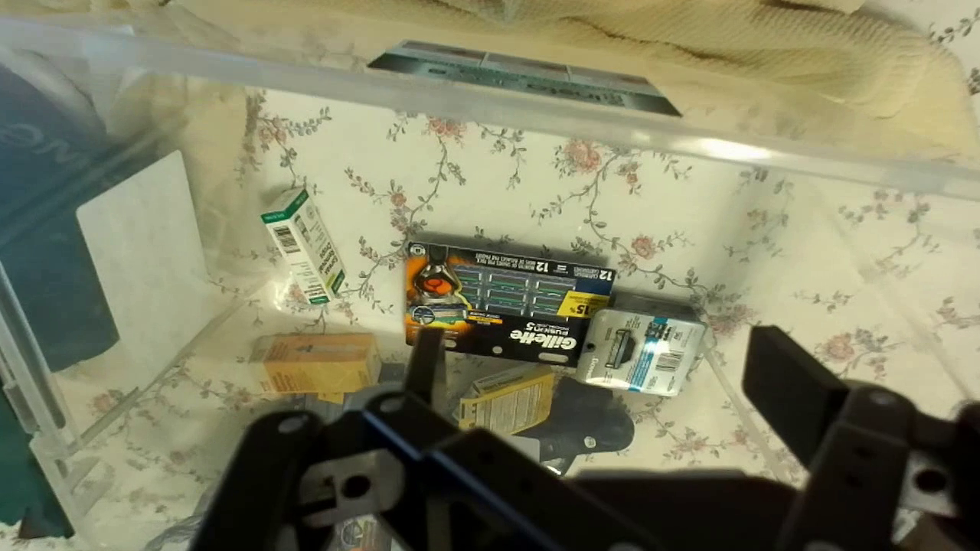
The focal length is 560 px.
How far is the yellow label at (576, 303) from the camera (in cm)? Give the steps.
Real span ≈ 4.0 cm
Opposite edges: (562, 302), (603, 307)
Apparent span = √((603 − 562)² + (307 − 302)²) = 41 px
Distance from the camera = focal length × real span / apparent span = 560 × 4.0 / 41 = 54.6 cm
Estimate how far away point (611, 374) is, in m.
0.569
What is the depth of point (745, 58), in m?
0.405
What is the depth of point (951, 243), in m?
0.497
